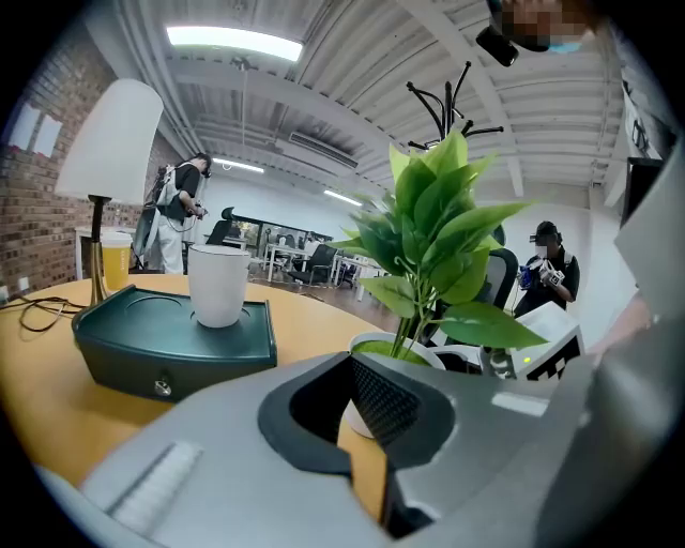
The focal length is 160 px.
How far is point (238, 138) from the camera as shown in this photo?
2.165 m

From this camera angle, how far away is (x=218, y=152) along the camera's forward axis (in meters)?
3.018

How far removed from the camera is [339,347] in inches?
12.15

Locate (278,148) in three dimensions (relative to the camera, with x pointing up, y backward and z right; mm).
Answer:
(2391, -2540, -1291)

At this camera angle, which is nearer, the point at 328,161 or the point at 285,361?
the point at 285,361

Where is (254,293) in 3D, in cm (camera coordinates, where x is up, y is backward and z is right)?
(-6.9, -48.2, -29.7)

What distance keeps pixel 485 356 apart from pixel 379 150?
292.2 cm

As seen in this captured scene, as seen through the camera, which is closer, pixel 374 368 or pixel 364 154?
pixel 374 368

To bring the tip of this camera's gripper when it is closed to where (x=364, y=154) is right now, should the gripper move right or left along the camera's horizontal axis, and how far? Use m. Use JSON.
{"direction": "right", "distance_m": 0.349}

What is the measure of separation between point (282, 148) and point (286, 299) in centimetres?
318.6

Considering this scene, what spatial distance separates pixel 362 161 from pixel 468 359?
3.776 metres

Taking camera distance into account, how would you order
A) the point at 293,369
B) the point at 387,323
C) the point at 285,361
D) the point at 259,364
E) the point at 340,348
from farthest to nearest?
1. the point at 387,323
2. the point at 340,348
3. the point at 285,361
4. the point at 259,364
5. the point at 293,369

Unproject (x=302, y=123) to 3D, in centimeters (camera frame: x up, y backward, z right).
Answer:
(247.5, -208.5, -72.5)

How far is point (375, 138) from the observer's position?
76.87 inches

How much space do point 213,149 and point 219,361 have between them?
5.301 m

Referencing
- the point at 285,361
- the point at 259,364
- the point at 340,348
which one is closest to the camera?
the point at 259,364

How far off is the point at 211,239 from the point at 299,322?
211.7 cm

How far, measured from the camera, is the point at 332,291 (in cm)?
353.0

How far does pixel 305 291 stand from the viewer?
121.52 inches

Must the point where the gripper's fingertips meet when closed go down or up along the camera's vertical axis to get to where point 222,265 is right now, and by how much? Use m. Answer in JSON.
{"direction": "up", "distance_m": 0.060}

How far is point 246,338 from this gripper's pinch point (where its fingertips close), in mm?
130

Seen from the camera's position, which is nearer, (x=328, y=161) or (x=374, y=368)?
(x=374, y=368)

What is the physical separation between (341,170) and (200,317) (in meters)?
3.565

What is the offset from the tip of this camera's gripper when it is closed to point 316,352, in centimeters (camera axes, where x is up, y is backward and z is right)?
(-9.3, -16.6, -6.2)

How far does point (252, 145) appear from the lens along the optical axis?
2.338m

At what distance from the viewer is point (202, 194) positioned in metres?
3.183

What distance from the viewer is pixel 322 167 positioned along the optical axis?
3010 mm
